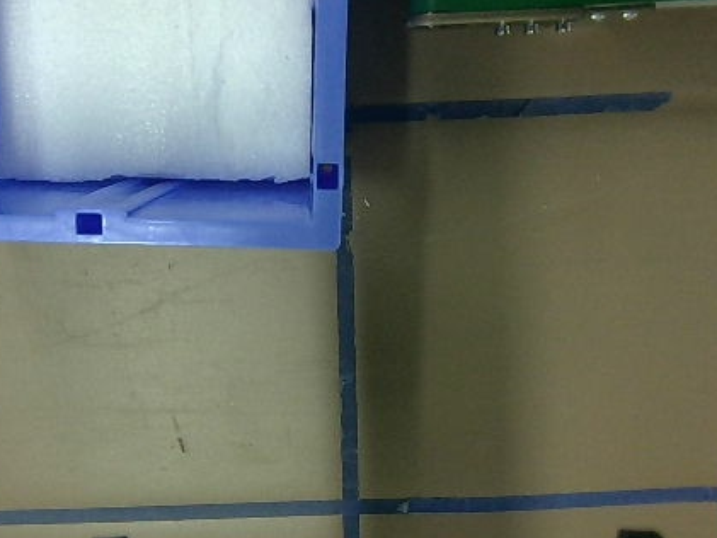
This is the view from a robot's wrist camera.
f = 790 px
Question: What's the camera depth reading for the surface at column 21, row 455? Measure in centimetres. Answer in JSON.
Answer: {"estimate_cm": 47.4}

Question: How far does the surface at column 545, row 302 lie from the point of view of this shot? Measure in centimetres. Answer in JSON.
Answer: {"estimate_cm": 47.2}

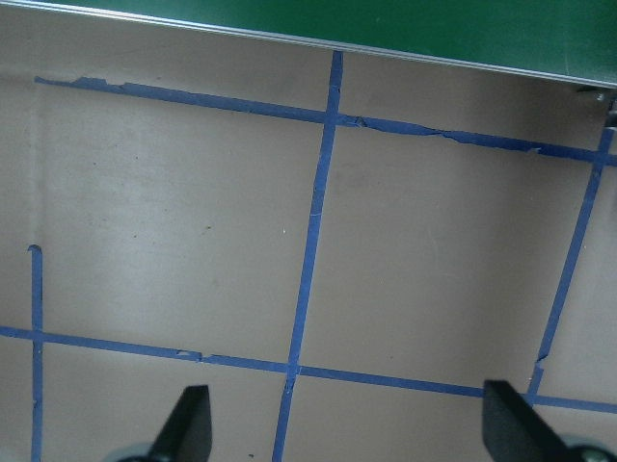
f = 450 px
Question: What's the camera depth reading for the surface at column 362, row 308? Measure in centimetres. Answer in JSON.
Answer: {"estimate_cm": 42.0}

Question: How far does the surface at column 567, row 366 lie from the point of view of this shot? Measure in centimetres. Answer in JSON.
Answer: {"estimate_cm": 43.5}

